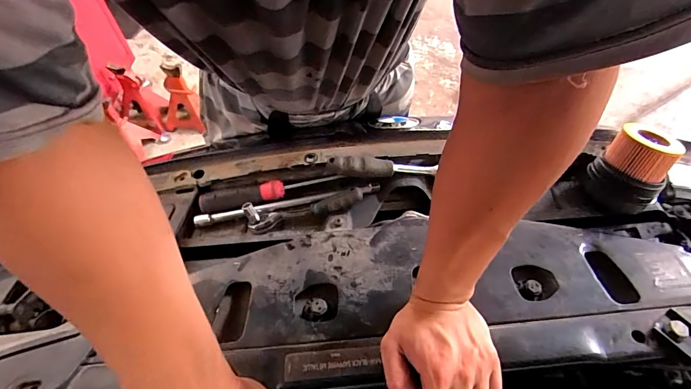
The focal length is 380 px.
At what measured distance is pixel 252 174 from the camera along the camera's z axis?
1.774 feet

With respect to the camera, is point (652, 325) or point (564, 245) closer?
point (652, 325)

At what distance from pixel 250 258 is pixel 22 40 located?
30.3 cm

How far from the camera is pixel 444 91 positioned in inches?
73.69

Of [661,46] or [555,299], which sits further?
[555,299]

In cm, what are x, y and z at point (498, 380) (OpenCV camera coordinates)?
(13.7, 16.6, 33.1)

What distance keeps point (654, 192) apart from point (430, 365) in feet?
1.282

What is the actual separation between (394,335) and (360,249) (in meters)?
0.128

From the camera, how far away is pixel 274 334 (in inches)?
15.28

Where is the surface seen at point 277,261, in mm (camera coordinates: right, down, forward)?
(-78, 78, 451)

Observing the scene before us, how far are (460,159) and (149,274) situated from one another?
0.705 ft

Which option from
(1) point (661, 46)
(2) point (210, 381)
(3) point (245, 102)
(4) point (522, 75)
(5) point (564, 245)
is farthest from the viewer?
(3) point (245, 102)

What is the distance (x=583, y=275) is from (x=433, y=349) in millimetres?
218

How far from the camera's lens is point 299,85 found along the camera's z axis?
40.4cm

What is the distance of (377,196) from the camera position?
1.715ft

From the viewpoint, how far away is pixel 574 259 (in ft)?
1.411

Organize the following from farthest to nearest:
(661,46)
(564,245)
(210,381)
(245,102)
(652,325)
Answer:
(245,102) → (564,245) → (652,325) → (210,381) → (661,46)

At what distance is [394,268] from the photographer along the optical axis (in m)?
0.434

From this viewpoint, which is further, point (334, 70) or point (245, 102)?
point (245, 102)

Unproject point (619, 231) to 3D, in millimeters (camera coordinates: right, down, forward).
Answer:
(375, 51, 498)

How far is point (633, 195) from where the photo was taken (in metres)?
0.470

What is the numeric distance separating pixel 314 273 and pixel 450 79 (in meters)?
1.697

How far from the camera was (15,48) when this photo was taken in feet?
0.659
